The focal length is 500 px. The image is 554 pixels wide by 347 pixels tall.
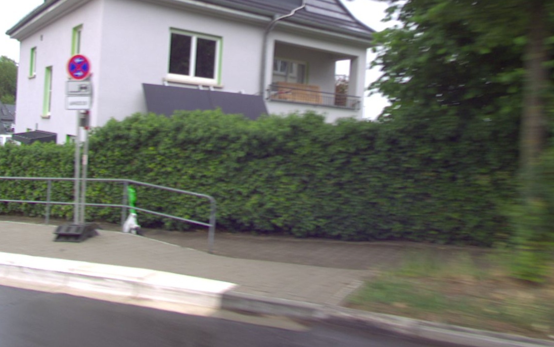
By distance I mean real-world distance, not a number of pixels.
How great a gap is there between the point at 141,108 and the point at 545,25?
31.9ft

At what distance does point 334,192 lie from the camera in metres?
9.69

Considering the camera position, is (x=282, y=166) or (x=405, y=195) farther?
(x=282, y=166)

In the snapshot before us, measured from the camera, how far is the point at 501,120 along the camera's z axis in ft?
27.8

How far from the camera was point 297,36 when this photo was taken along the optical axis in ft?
50.8

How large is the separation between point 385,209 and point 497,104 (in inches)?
108

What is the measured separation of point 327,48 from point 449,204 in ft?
28.2

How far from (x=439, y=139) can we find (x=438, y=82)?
1064 millimetres

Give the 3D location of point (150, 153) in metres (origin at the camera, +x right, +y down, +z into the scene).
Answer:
(-2.73, -0.41, 10.75)

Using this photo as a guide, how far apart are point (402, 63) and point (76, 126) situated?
8.86m

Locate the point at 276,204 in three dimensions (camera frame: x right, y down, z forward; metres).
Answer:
(-0.01, 0.60, 10.10)

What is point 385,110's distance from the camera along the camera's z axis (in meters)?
11.9

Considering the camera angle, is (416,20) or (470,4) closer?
(470,4)

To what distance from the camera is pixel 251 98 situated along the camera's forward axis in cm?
1445

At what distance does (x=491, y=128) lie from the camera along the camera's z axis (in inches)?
334

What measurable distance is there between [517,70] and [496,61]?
4.67ft

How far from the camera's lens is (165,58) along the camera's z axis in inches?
507

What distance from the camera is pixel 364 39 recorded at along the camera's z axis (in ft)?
55.0

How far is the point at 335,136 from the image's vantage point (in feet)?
32.2

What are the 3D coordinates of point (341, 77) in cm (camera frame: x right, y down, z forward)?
(255, -367, 1984)

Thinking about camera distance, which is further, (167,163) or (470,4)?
(167,163)

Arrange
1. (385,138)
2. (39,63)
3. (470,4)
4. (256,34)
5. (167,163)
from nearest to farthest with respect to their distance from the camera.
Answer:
(470,4), (385,138), (167,163), (256,34), (39,63)

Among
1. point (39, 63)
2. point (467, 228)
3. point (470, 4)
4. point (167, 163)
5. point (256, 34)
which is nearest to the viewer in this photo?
point (470, 4)
